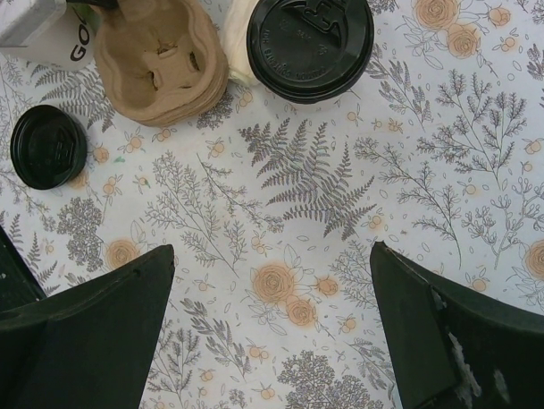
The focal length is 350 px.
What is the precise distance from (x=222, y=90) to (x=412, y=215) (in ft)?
0.711

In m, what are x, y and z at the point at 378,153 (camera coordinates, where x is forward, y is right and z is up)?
(0.346, 0.105, 0.050)

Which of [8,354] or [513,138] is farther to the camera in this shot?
[513,138]

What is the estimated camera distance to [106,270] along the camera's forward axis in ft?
1.296

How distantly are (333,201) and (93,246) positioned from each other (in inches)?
10.74

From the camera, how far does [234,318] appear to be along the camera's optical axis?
0.375 metres

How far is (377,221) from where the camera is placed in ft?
1.145

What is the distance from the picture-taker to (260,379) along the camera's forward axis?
0.374 metres

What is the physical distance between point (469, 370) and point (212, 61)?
0.923ft

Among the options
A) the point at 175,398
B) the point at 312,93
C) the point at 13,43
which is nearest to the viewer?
the point at 312,93

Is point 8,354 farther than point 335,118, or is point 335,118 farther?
point 335,118

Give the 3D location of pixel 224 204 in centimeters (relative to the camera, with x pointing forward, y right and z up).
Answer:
(37.2, -5.0, 0.0)

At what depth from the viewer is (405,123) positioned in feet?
1.120

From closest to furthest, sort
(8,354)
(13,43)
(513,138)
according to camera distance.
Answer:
1. (8,354)
2. (13,43)
3. (513,138)

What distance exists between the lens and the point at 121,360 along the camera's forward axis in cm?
10.0

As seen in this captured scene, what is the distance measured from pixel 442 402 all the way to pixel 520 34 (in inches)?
14.47

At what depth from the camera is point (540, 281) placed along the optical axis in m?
0.328

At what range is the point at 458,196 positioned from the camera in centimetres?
33.6

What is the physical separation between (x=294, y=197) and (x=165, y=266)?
9.22 inches

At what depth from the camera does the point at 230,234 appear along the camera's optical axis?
1.221ft

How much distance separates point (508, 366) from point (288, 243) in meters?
0.303

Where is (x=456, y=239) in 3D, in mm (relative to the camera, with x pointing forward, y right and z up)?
(338, 180, -34)

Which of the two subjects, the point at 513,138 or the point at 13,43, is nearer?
the point at 13,43
